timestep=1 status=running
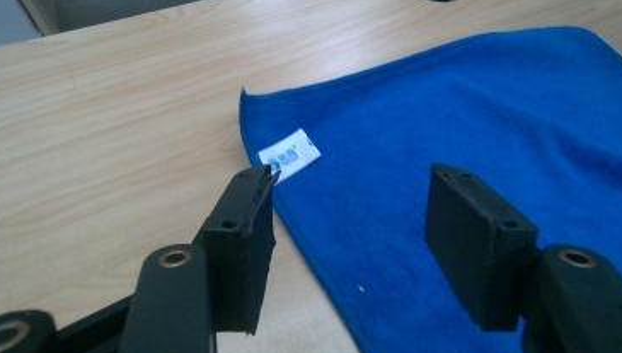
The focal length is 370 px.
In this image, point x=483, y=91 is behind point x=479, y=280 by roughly 19 centimetres.
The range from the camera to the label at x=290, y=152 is 22 centimetres.
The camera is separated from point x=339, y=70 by 28 centimetres.
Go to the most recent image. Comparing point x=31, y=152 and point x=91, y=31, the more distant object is point x=91, y=31.
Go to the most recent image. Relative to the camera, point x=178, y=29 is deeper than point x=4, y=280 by 14 centimetres.
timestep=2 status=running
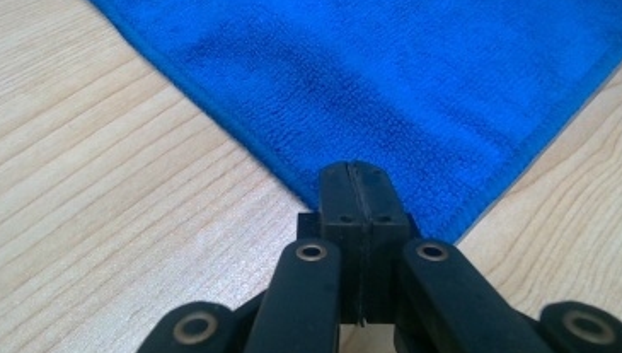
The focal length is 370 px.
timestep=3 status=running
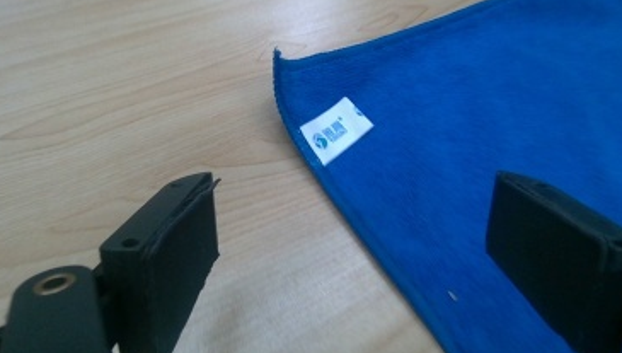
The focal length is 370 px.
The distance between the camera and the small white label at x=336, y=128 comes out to 18 centimetres.
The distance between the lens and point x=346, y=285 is 14 centimetres.
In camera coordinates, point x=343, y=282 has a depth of 14 centimetres.
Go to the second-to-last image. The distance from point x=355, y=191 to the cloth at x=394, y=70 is 7 centimetres.
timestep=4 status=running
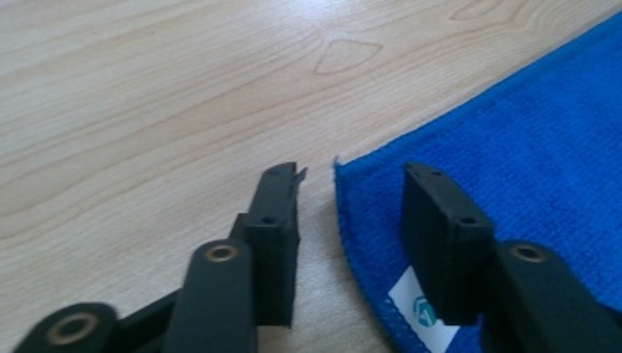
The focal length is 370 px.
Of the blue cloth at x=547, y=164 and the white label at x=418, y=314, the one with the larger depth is the blue cloth.
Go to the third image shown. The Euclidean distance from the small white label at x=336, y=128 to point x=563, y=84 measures 15 centimetres.
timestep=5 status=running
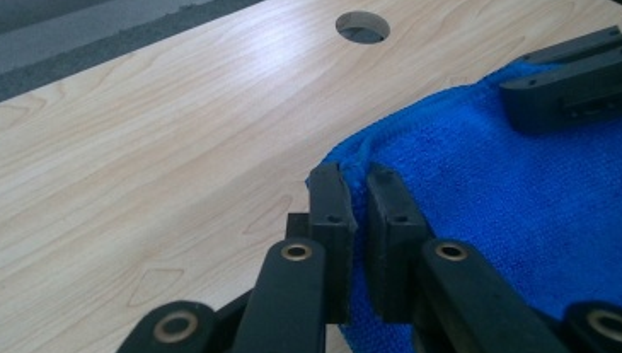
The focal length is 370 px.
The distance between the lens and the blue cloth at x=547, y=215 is 11 centimetres.
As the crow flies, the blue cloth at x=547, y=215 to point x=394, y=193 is 6 centimetres.
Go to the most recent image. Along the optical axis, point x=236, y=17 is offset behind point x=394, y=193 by 24 centimetres.
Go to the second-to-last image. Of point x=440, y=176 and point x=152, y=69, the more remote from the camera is point x=152, y=69.
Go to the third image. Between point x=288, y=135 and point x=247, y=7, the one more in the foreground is point x=288, y=135.
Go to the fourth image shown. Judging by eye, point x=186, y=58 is 14 centimetres from the camera.
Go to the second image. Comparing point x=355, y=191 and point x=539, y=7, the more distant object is point x=539, y=7.
